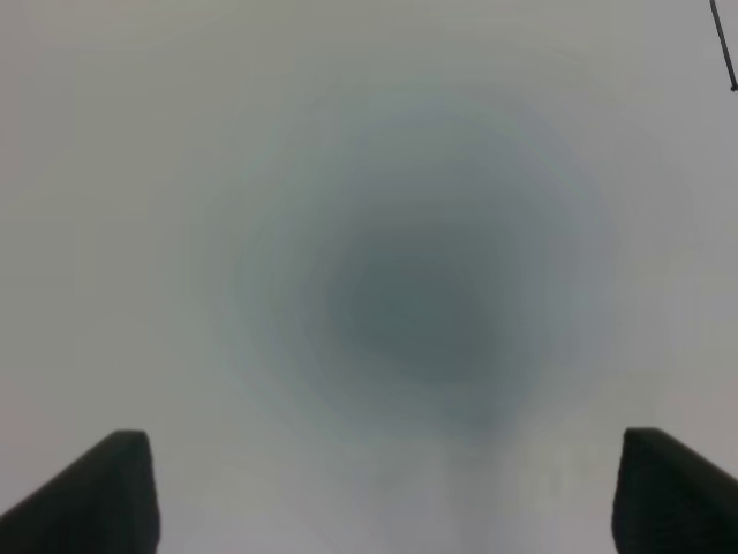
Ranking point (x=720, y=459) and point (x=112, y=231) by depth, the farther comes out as point (x=112, y=231).
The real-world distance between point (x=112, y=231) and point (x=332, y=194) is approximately 138mm.
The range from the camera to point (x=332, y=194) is 408mm.
